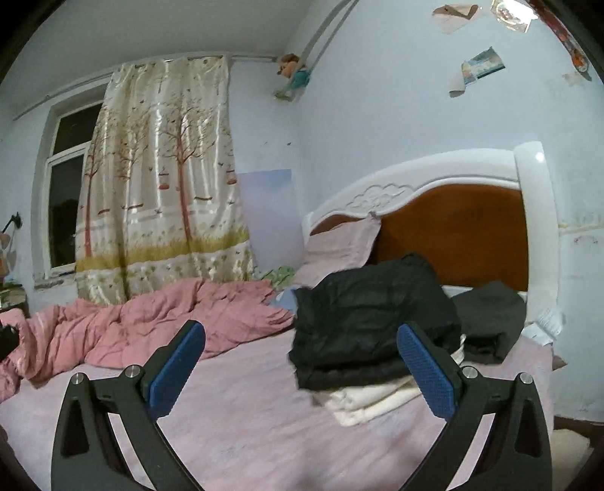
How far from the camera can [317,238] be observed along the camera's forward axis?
52.12 inches

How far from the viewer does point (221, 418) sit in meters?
0.348

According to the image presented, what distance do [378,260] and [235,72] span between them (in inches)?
71.80

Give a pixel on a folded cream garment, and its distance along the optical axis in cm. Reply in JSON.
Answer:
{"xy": [372, 402], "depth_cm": 29.8}

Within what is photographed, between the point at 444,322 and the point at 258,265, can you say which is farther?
the point at 258,265

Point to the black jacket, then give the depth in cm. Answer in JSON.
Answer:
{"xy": [373, 321], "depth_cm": 32.1}

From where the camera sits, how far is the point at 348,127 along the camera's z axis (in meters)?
1.086

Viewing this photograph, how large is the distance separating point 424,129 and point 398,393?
84.9 cm

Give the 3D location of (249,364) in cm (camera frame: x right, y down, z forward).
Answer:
(-14.0, 29.8, 56.9)

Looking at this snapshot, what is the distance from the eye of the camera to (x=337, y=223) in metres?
1.236

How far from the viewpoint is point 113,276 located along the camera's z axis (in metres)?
1.011

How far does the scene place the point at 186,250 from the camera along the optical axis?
1261 mm

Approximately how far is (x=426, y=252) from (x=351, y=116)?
2.623 feet

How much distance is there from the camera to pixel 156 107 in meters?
1.063

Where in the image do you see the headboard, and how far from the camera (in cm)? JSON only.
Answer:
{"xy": [453, 223], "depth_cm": 62.5}

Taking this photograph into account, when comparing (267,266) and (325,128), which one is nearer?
(325,128)

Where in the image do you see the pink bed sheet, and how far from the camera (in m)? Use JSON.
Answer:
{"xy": [245, 415], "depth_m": 0.356}

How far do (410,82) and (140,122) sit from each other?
5.332 feet

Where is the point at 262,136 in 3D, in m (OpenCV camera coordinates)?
(-0.285, -0.862, 1.529)

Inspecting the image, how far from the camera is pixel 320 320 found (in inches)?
14.18

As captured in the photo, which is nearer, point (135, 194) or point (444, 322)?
point (444, 322)
